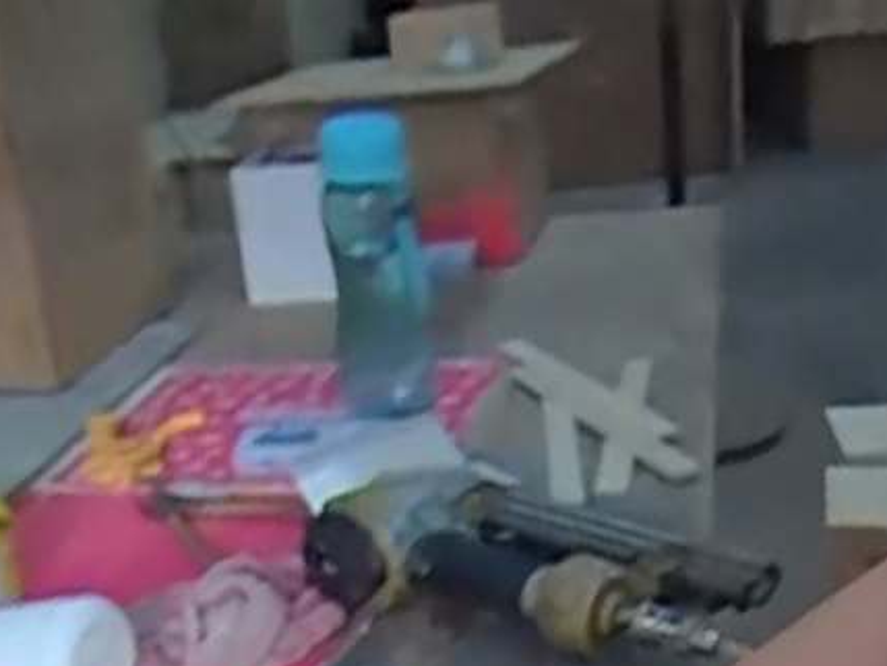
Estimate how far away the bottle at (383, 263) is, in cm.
109.3
